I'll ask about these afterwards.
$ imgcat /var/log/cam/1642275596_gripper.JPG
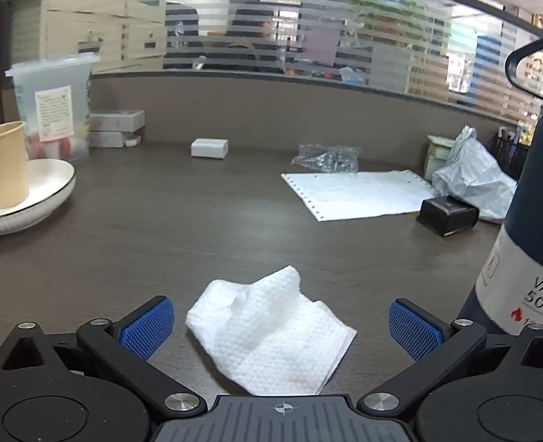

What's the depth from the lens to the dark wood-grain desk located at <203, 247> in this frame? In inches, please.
around 12.0 inches

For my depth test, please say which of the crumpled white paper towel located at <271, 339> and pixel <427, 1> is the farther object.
pixel <427, 1>

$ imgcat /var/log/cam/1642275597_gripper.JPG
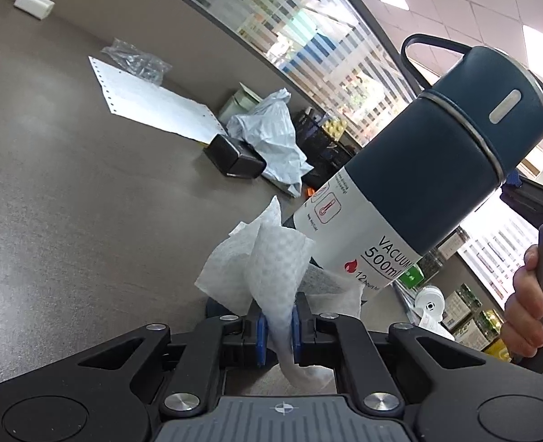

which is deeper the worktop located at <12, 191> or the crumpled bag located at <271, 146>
the crumpled bag

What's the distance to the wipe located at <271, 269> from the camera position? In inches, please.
around 4.8 inches

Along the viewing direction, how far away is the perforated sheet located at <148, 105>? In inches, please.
around 14.3 inches

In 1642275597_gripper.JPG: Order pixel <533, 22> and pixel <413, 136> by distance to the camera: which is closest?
pixel <413, 136>

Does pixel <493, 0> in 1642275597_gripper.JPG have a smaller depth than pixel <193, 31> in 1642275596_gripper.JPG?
nope

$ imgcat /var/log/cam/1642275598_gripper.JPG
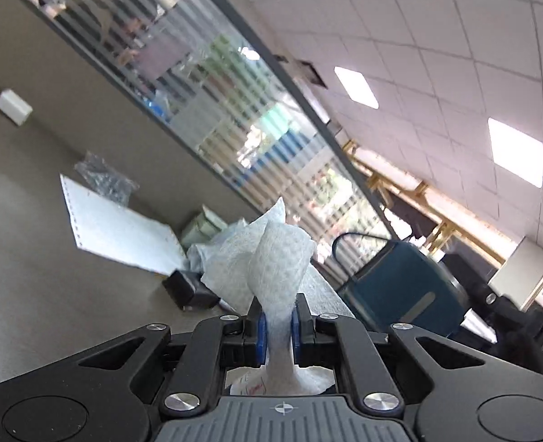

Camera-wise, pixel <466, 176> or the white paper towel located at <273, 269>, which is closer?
the white paper towel located at <273, 269>

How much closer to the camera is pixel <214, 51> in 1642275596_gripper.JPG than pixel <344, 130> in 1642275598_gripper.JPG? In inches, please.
187.8 inches

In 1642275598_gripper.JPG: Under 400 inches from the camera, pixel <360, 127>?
yep

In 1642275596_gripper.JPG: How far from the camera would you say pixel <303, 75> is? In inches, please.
around 20.6 inches

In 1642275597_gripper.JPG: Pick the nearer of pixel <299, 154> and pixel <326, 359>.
pixel <326, 359>

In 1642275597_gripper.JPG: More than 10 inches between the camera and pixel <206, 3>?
yep

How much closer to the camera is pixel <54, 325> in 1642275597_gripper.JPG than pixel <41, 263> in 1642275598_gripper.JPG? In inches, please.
4.0 inches

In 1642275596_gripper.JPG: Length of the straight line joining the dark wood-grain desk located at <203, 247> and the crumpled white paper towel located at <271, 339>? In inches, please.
around 5.2 inches

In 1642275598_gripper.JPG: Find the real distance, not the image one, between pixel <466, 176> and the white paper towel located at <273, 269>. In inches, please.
around 172.9 inches

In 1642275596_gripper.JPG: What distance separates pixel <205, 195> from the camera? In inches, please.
around 15.7 inches

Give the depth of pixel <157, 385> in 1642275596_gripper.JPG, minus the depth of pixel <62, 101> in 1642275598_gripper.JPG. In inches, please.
-13.7 inches

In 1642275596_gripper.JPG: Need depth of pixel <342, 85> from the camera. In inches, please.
around 20.5 inches

